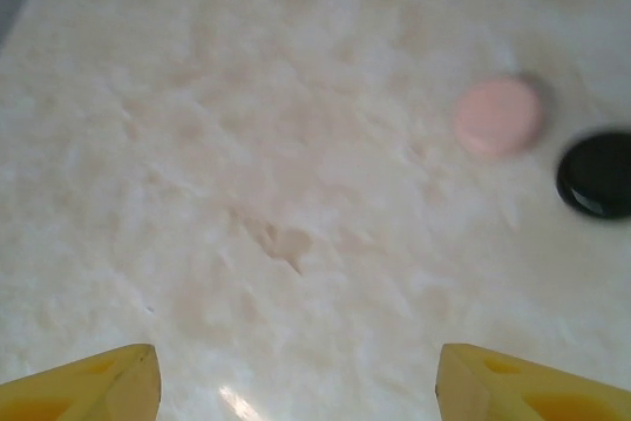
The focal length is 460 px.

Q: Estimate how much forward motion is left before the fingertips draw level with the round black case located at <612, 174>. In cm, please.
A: 13.8 centimetres
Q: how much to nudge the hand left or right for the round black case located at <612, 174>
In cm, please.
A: right 15.7 centimetres
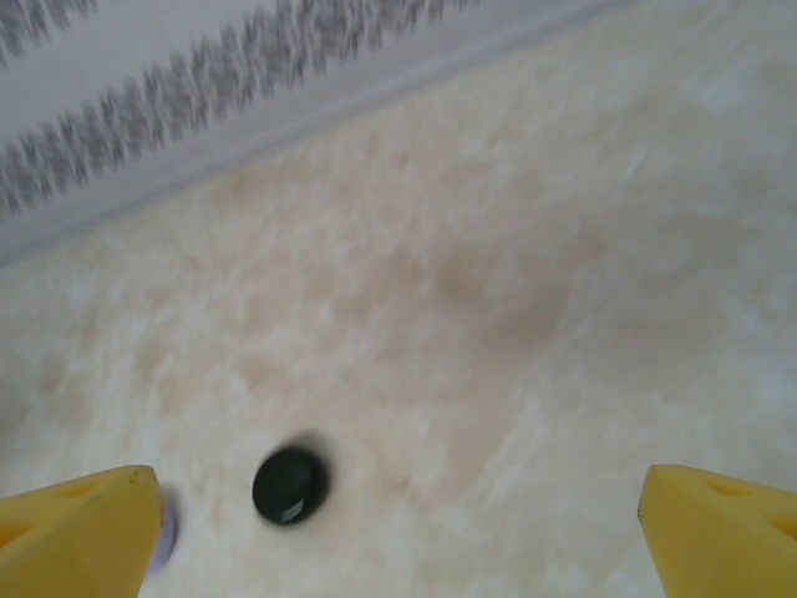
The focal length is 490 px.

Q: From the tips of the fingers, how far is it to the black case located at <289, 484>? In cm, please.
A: 22.2 centimetres
